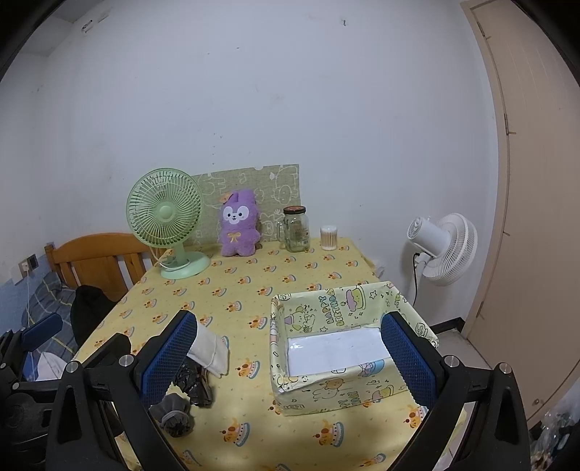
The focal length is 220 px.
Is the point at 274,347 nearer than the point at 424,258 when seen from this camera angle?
Yes

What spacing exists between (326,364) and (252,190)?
2.090 feet

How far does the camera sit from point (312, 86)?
0.638 meters

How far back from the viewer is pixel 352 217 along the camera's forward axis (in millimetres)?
828

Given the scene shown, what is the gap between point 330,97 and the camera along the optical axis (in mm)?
656

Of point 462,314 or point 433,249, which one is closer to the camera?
point 433,249

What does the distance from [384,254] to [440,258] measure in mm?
262

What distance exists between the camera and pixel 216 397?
0.857 ft

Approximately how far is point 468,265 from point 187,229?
90.0 cm

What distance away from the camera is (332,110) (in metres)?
0.676

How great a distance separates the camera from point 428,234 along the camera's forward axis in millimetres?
669

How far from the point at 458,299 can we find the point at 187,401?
1.407 m

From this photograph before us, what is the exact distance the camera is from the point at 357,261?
2.078ft

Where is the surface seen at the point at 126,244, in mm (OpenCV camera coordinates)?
(-701, -23, 784)

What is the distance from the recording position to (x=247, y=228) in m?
0.722

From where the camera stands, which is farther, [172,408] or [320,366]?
[320,366]

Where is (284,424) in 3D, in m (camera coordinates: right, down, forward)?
(-0.004, 0.224, 0.222)
